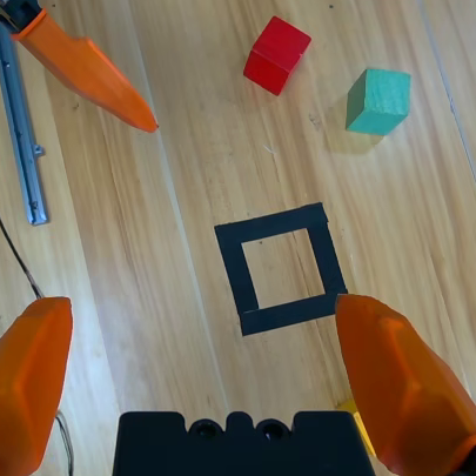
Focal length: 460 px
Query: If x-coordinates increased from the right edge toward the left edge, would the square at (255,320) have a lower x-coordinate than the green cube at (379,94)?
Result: no
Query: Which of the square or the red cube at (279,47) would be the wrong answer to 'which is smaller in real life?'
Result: the square
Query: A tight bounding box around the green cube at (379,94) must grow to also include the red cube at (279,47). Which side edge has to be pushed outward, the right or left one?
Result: left
